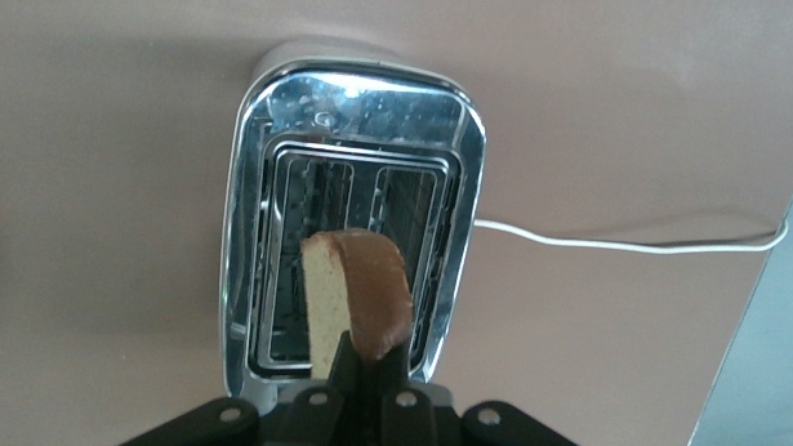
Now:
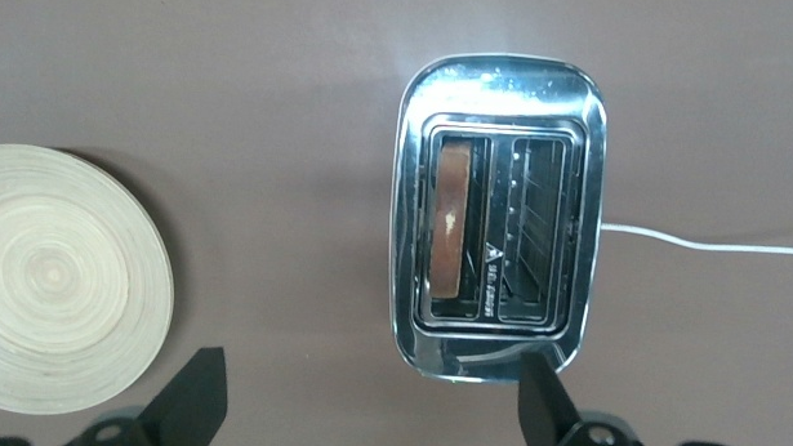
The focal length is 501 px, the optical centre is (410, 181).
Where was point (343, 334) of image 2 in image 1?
[169, 333]
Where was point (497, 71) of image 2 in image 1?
[365, 87]
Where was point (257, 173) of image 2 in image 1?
[46, 145]
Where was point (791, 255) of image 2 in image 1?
[623, 249]
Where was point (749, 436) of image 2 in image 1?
[565, 400]
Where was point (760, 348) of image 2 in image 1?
[585, 329]
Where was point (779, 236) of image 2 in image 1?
[617, 232]
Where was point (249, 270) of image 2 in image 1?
[40, 264]
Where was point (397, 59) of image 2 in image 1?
[244, 17]
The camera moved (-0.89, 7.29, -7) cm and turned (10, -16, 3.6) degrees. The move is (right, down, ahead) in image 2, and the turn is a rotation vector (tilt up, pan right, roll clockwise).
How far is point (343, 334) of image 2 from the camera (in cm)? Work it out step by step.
Same point in image 1: (169, 333)
Lens distortion: small
With the camera's turn undone = (169, 333) rotated by (-10, 16, -3.6) degrees = (326, 427)
Disparity in y = 427 - 334 = 93 px
Pixels from centre = 427 - 181 = 246 px
Depth = (focal length * move down - pixels from centre * move ahead) / disparity = (501 * 7.29 - 246 * (-7)) / 93 = (3652.29 - (-1722)) / 93 = 5374.29 / 93 = 57.8 cm
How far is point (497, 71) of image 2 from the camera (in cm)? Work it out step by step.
Same point in image 1: (365, 87)
Lens distortion: small
With the camera's turn undone = (365, 87) rotated by (-10, 16, -3.6) degrees = (503, 174)
Disparity in y = 174 - 71 = 103 px
Pixels from centre = 174 - 181 = -7 px
Depth = (focal length * move down - pixels from centre * move ahead) / disparity = (501 * 7.29 - (-7) * (-7)) / 103 = (3652.29 - 49) / 103 = 3603.29 / 103 = 35.0 cm
